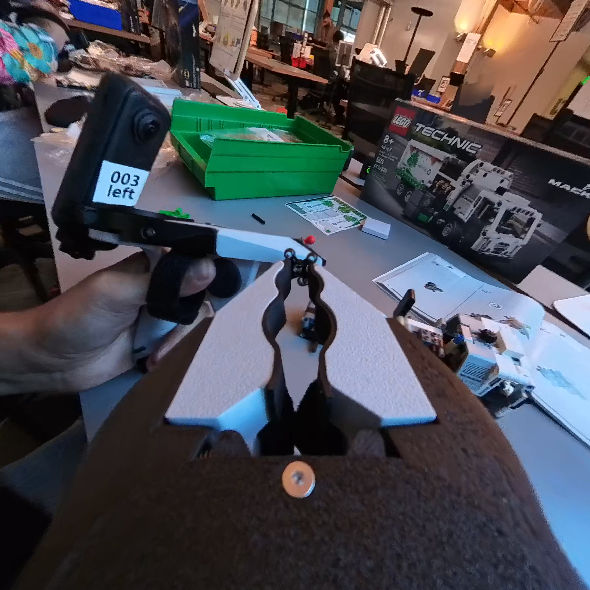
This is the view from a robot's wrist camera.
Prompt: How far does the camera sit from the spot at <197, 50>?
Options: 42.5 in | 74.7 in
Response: 42.5 in

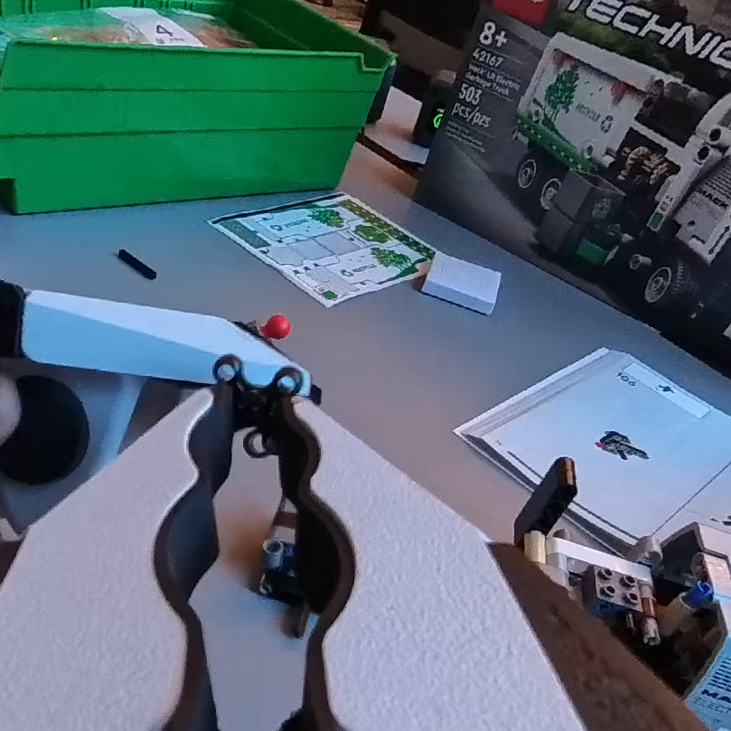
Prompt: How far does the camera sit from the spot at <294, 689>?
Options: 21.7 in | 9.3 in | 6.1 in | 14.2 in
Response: 9.3 in

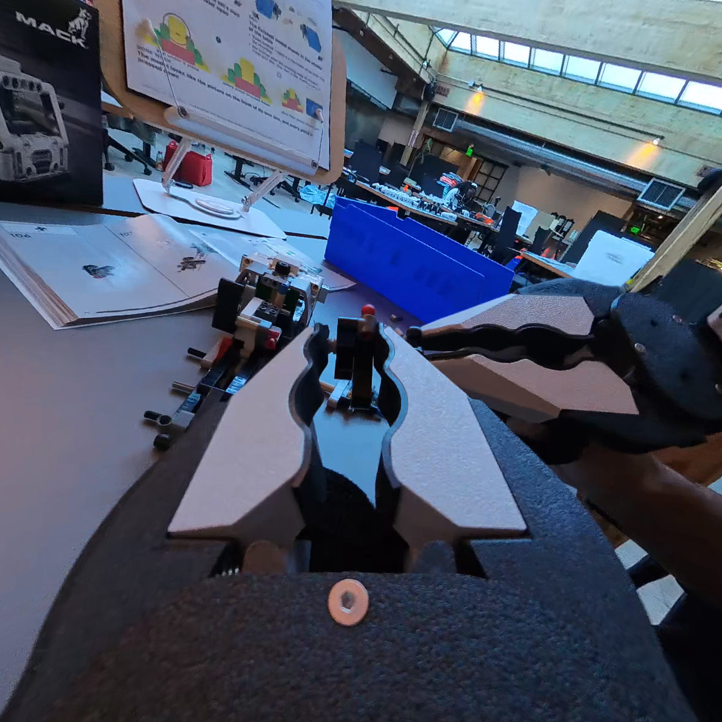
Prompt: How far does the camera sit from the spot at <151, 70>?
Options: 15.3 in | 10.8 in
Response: 15.3 in

